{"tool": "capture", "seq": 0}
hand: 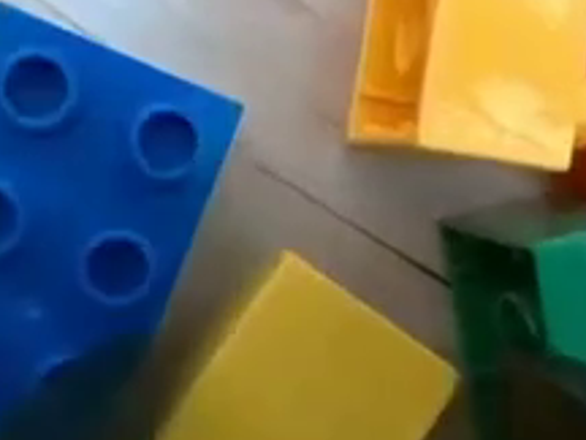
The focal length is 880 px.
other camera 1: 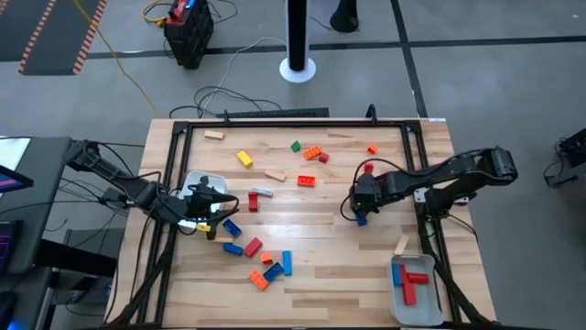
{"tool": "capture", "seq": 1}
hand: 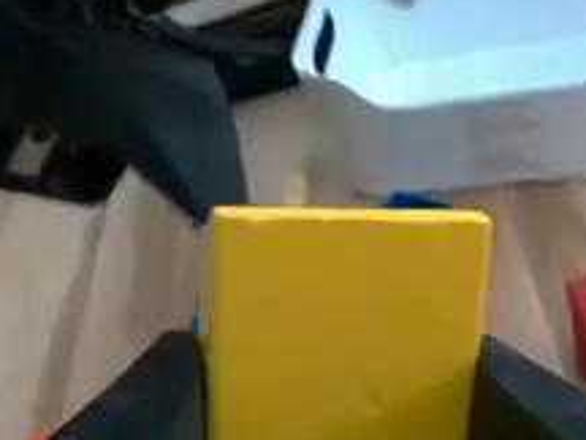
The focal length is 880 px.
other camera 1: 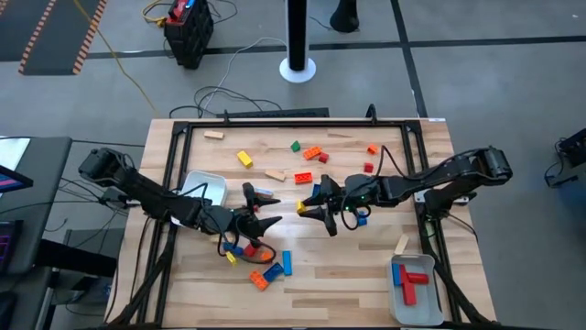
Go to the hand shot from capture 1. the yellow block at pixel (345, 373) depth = 93 mm
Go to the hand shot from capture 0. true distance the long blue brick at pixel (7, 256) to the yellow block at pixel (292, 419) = 41 mm
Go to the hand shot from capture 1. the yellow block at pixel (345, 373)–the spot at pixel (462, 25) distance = 446 mm
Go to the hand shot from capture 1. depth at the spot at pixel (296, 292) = 91 mm
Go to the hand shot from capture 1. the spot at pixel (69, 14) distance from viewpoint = 200 mm
